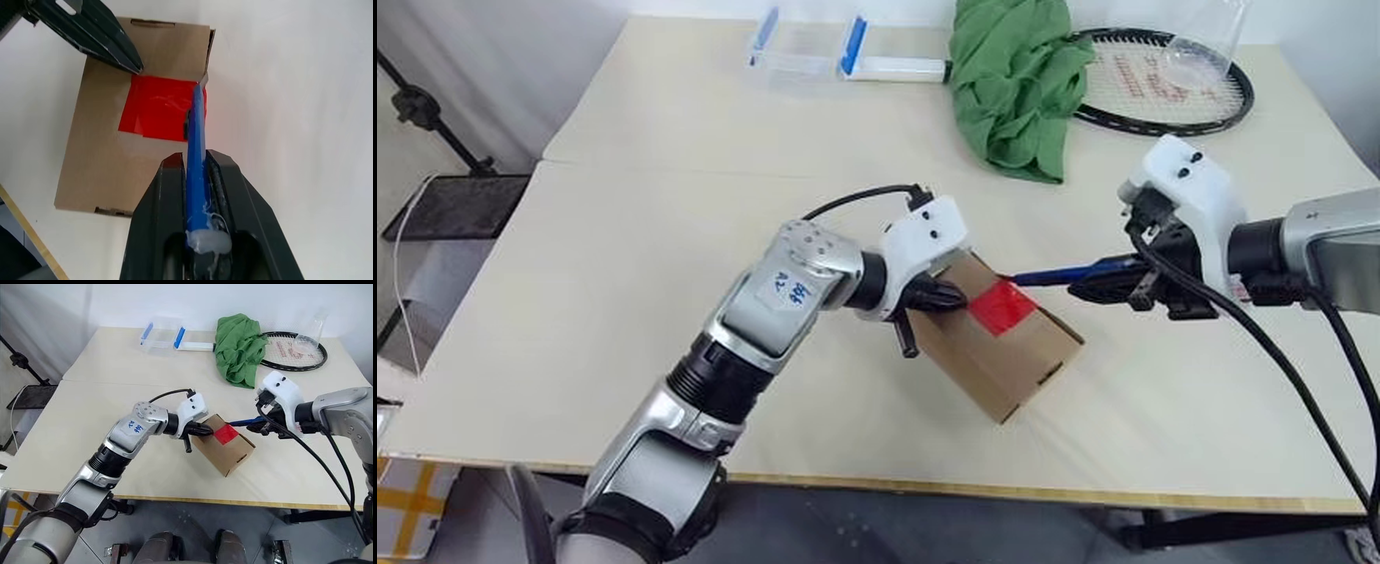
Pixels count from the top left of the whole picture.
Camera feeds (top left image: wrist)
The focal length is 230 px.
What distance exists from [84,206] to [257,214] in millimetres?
122

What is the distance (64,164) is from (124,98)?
0.200ft

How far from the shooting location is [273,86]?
0.221 m

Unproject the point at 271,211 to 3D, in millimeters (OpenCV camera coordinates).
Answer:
(25, 20, 64)

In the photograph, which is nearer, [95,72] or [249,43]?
[95,72]

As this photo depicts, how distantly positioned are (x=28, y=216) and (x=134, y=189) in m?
0.126

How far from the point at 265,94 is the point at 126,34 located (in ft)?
0.454

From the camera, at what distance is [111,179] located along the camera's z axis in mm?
151

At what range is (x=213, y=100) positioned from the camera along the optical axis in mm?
220

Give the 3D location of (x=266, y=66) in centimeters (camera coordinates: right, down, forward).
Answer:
(8.2, -7.2, 22.5)

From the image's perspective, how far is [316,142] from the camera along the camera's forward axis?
210 mm

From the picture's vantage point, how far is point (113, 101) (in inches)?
6.37

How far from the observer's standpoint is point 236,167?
7.4 cm

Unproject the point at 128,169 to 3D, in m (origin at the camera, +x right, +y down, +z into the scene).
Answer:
(-0.036, 0.020, 0.152)

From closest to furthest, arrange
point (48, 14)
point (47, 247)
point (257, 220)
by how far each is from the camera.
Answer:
point (257, 220) → point (48, 14) → point (47, 247)

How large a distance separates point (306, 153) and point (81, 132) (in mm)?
190

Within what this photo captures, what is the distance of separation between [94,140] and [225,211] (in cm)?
12.1

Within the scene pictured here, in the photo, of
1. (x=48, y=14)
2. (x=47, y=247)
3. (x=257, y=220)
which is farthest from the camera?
(x=47, y=247)

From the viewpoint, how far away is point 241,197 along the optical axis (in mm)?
65

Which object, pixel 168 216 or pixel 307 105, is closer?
pixel 168 216

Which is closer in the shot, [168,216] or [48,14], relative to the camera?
[168,216]

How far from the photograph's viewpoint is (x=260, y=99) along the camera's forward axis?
0.219 m

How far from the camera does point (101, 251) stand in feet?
0.650
